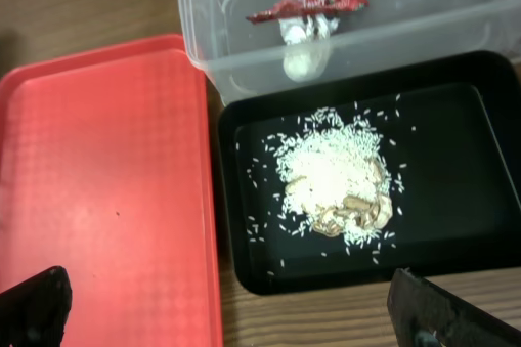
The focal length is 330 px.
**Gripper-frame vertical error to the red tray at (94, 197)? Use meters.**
down: 0.127 meters

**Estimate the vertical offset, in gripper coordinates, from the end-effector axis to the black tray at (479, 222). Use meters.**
down: 0.102 meters

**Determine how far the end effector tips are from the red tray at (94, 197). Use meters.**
0.333 meters

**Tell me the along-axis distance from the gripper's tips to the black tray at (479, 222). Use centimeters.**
17.8 centimeters

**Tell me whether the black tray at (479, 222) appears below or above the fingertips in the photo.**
above

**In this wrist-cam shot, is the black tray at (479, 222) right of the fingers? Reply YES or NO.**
YES

